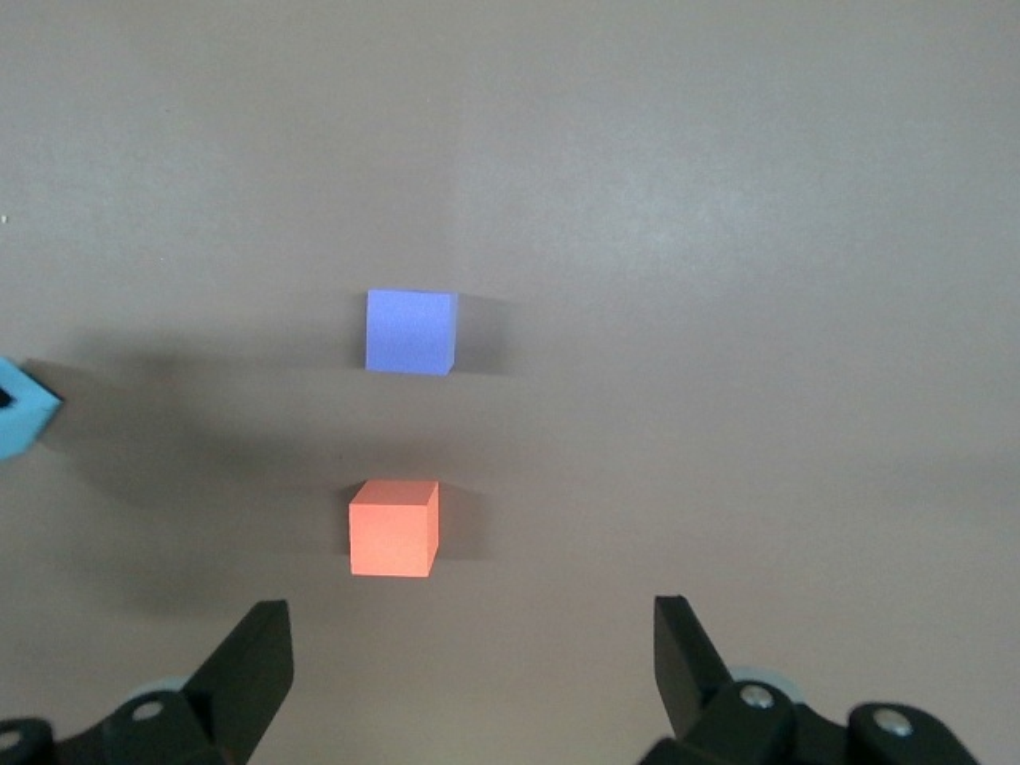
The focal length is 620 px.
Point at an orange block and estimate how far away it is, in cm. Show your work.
Position in the image: (394, 513)
Edge pixels: (393, 480), (393, 574)
Span in the image = 574 - 480 = 94 px
Actual span ≈ 7.6 cm
Depth = focal length × actual span / span in the image = 620 × 7.6 / 94 = 50.1 cm
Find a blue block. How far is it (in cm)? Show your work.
Position in the image: (411, 325)
Edge pixels: (367, 330), (455, 334)
Span in the image = √((455 - 367)² + (334 - 330)²) = 88 px
Actual span ≈ 6.4 cm
Depth = focal length × actual span / span in the image = 620 × 6.4 / 88 = 45.1 cm
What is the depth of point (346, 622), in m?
0.565
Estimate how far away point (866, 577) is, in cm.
54.5
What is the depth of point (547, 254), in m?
0.494
